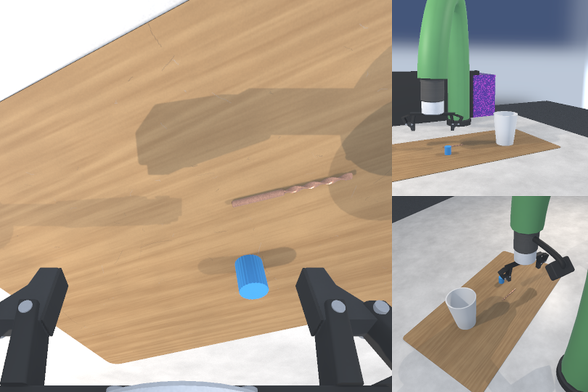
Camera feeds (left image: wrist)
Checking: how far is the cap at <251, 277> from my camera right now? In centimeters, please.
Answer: 18.4 cm
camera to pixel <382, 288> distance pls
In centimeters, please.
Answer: 22.5 cm
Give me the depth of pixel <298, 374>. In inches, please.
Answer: 12.7 in
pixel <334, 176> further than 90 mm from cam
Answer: yes
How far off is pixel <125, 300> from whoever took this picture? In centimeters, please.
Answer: 22.7 cm
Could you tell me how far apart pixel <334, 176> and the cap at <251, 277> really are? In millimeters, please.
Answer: 72 mm
